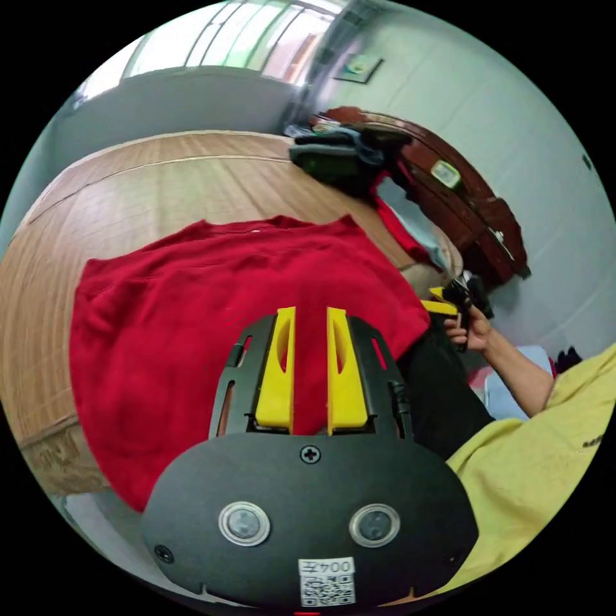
Point [178, 443] sits 5 inches from the camera.
Straight-line distance, point [178, 443] to point [193, 310]: 7 inches.
As the crow flies, point [325, 252] to point [438, 239] is 38 inches.
The estimated depth of point [438, 239] from the camera is 36 inches.
Point [247, 210] is more remote from the camera than point [193, 310] by 9 inches.
The estimated depth of point [251, 255] from the camera is 12 inches.
Given point [303, 170] and point [325, 252], the farther one from the lens is point [303, 170].
